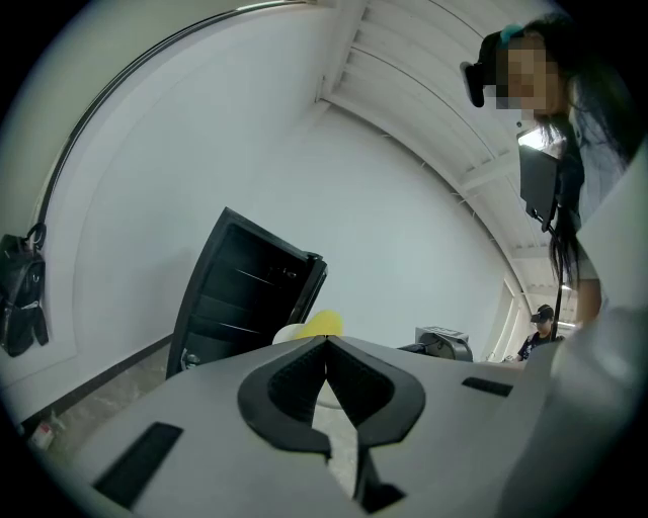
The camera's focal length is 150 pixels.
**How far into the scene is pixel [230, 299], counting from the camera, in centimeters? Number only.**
69.7

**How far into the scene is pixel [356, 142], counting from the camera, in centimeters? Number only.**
138.2

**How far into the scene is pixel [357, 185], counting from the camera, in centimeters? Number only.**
133.7

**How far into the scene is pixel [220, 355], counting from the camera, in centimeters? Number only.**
68.3

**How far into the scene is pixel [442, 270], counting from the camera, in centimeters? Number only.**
150.9

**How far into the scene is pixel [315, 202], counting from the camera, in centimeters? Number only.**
123.9

